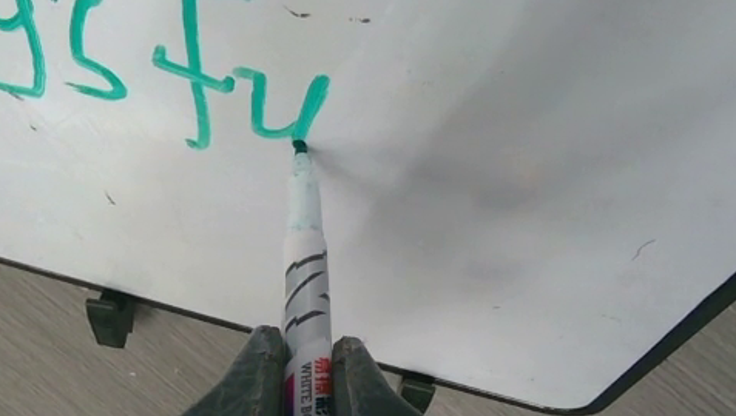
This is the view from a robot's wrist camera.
[request] Measure the whiteboard at pixel <604, 120> to the spot at pixel <270, 150>, straight line. Reply in plain English.
[reply] I'd say 8.3 centimeters.
[request] Please tell me the depth of the whiteboard at pixel <604, 120> as seen from the camera. Reply in plain English.
[reply] About 14.7 centimeters from the camera.
[request] The white marker at pixel <306, 251> closer than 20 centimeters to the lens? Write 1 for yes and 0 for no.
[reply] 1
[request] Give the depth of the spot at pixel <622, 50> relative to the camera. Reply in plain English.
[reply] Estimated at 13.2 centimeters.
